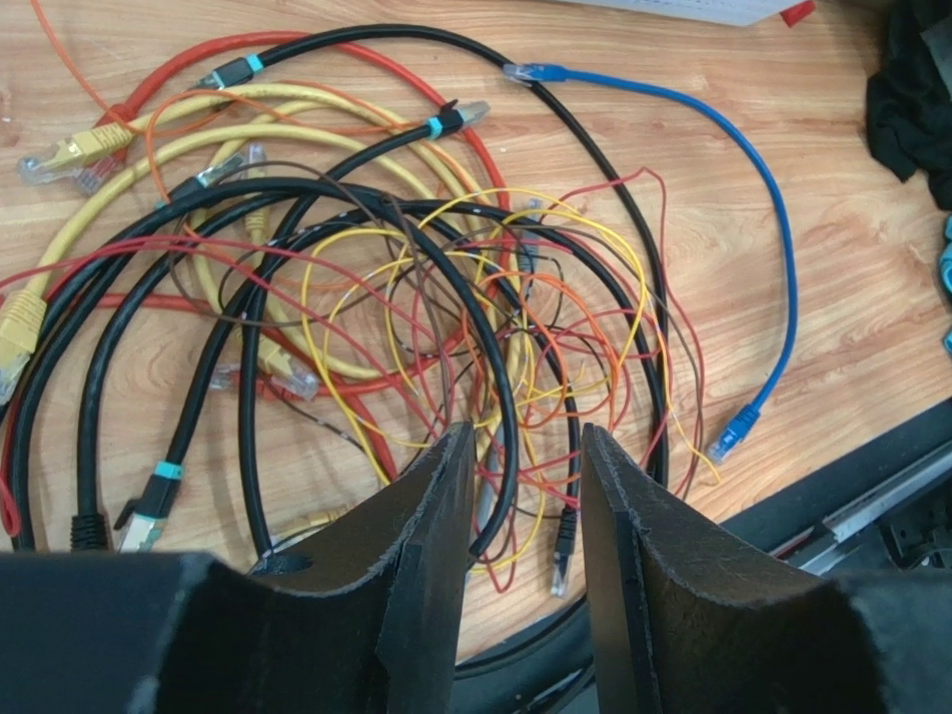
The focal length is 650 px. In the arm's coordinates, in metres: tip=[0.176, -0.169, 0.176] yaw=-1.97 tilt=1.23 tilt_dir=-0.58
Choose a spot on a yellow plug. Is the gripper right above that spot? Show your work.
Yellow plug: at (12, 331)
Going straight down, the gripper lands at: (353, 503)
Error right in the picture ≈ -0.133 m
Error up in the picture ≈ 0.050 m
Picture right, in the arm's axes = (cos(yaw), sin(yaw)) = (cos(-1.97), sin(-1.97)) = (-0.389, -0.921)
Picture up, in the arm's axes = (-sin(yaw), cos(yaw)) = (0.921, -0.389)
Move = error right × picture right + error up × picture up = -0.133 × (-0.389, -0.921) + 0.050 × (0.921, -0.389) = (0.098, 0.103) m
Goal = tip + move = (0.176, -0.169) + (0.098, 0.103) = (0.274, -0.066) m
Length of the move = √(0.098² + 0.103²) = 0.142 m
Lined up (within 0.02 m)? 0.142 ≥ 0.02, so no
